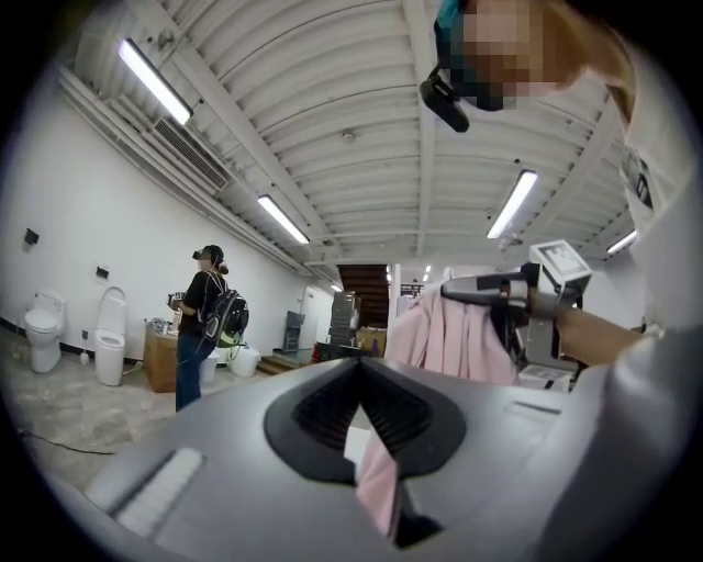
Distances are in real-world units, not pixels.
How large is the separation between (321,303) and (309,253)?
6.419 ft

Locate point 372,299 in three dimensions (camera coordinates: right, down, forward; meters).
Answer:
(0.454, 0.542, 4.409)

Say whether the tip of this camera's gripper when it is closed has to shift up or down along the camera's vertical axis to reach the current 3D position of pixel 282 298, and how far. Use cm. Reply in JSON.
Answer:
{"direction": "down", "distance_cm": 42.7}

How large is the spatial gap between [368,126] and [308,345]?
17.348 feet

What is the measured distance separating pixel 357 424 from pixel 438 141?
10.671 feet

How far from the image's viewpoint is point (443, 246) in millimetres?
2952

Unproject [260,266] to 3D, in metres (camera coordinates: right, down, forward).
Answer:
(-2.071, -0.283, 3.275)

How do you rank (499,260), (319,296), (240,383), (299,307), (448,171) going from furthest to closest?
(319,296), (299,307), (499,260), (240,383), (448,171)

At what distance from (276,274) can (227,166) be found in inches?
103.49

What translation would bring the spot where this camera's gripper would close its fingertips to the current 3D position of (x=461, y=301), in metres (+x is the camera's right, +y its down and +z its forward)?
(0.123, -0.026, 0.073)

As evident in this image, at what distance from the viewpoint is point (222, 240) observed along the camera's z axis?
7.835ft

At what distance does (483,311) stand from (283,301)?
4358mm

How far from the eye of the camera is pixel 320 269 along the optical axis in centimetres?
431.1

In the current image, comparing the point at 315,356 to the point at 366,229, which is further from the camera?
the point at 315,356

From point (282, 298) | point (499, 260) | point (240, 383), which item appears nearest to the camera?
point (240, 383)

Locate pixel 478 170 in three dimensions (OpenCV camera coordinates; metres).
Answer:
(1.348, -1.202, 1.367)

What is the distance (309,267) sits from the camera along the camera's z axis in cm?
412.7

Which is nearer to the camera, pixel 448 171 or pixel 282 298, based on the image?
pixel 448 171

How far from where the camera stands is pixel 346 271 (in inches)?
164.64

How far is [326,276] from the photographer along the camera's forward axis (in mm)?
4571

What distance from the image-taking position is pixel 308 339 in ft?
15.916

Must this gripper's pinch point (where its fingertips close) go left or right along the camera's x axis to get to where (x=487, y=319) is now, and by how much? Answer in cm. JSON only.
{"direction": "right", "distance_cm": 14.7}

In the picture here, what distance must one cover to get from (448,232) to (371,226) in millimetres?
1233

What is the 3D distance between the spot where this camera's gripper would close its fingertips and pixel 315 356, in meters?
3.777

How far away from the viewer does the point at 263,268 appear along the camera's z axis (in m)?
3.335

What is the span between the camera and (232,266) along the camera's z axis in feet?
8.568

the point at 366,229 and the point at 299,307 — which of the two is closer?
the point at 366,229
